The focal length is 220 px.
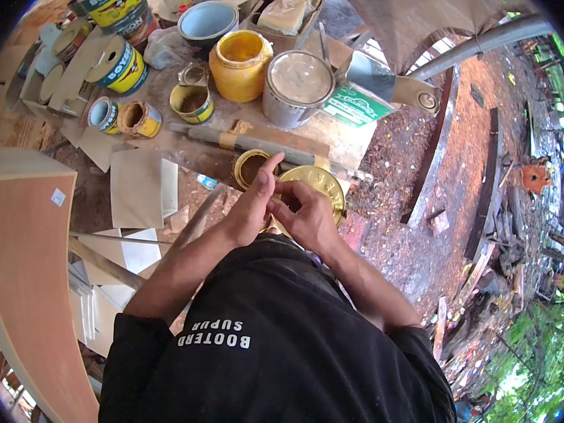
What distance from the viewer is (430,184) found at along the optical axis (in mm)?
1641

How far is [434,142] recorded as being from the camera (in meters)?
1.66

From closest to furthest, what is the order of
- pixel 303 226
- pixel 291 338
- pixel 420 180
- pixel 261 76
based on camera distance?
1. pixel 291 338
2. pixel 303 226
3. pixel 261 76
4. pixel 420 180

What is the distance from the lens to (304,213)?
12.75 inches

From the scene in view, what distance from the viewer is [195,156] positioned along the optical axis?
61.4 cm

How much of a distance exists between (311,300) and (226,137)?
0.47 meters

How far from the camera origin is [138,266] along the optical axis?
104.5cm

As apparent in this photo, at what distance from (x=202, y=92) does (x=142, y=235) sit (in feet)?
3.24

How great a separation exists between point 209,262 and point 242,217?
0.09m

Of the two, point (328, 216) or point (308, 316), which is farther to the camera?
point (328, 216)

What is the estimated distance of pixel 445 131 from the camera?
1.60 metres

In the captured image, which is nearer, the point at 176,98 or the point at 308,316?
the point at 308,316

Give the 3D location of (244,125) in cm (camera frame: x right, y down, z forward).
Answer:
(-11.2, -25.7, 60.7)

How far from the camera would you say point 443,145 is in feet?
5.23

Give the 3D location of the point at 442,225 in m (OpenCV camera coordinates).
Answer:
(1.582, 0.116, 1.717)

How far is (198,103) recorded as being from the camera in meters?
0.59

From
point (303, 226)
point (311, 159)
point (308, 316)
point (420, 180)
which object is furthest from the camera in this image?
point (420, 180)

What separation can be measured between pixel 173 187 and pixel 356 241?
4.479 ft

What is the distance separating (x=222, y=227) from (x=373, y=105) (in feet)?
1.52

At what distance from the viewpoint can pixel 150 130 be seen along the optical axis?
0.53 metres

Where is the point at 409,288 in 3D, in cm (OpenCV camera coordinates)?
(130.8, 77.1, 183.8)

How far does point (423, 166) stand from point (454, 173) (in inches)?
22.30

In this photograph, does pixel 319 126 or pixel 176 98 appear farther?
pixel 319 126
